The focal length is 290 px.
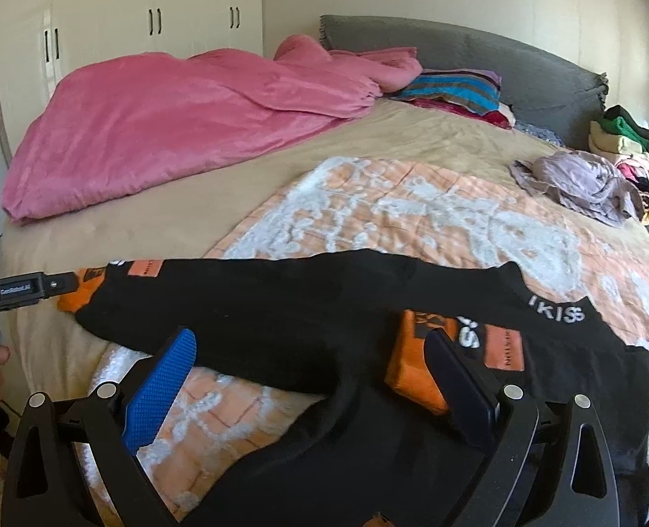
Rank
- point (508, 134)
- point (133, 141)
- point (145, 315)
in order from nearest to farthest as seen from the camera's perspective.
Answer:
point (145, 315)
point (133, 141)
point (508, 134)

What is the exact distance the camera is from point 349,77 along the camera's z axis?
0.98 m

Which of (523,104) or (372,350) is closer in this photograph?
(372,350)

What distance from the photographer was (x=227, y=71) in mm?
530

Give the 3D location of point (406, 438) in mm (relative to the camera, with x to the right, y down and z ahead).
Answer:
(56, 118, 162)

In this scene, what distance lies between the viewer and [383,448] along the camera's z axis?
0.510 ft

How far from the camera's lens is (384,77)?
1239 mm

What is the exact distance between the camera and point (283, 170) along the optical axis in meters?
0.53

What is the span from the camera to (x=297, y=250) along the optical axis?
1.067 ft

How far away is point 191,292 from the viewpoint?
26.1cm

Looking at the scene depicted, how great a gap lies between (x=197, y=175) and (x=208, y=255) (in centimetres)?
29.0

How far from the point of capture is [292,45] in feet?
3.74

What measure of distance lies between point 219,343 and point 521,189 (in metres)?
0.69

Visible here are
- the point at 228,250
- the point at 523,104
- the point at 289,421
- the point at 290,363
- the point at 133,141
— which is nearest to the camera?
the point at 289,421

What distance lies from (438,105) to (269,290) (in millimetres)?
1523

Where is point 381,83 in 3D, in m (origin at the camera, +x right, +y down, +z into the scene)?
(0.310, -0.935, 1.263)

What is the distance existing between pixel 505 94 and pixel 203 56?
172.3 cm

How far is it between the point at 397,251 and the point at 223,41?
8.170 ft

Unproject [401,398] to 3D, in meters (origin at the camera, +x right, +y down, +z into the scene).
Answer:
(0.056, 0.096, 0.183)

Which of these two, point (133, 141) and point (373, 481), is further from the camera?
point (133, 141)

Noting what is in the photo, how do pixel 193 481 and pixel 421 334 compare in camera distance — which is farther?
pixel 421 334

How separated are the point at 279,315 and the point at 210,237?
0.17 meters

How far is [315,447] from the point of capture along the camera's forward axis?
15.1 cm
